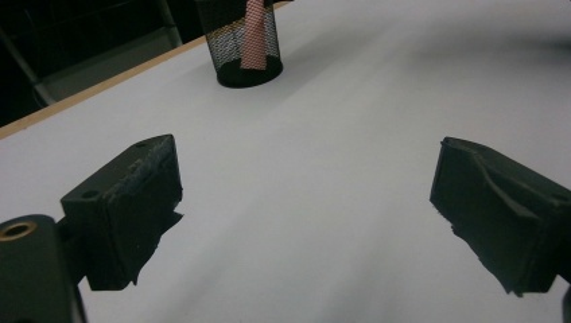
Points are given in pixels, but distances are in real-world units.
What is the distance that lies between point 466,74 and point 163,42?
6.094ft

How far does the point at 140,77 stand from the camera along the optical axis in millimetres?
416

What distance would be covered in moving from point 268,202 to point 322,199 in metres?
0.037

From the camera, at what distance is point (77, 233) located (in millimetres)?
63

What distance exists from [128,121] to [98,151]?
0.052 meters

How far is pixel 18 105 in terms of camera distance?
132.5 cm

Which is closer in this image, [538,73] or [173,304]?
[173,304]

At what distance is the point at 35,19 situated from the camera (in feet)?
4.345

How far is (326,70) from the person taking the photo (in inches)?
13.61

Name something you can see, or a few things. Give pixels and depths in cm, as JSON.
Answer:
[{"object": "brush handle", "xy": [253, 31], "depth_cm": 30.7}]

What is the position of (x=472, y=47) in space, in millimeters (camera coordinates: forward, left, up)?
(340, -219, 134)

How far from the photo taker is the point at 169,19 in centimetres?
168.9

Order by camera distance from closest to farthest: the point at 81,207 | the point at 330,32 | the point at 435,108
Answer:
the point at 81,207
the point at 435,108
the point at 330,32

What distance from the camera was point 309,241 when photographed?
0.172m

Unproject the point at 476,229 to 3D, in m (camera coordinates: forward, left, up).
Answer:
(0.078, -0.051, -0.018)

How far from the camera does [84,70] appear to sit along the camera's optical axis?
1494 mm

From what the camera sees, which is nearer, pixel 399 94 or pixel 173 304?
pixel 173 304

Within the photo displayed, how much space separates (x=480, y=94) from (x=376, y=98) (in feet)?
0.298
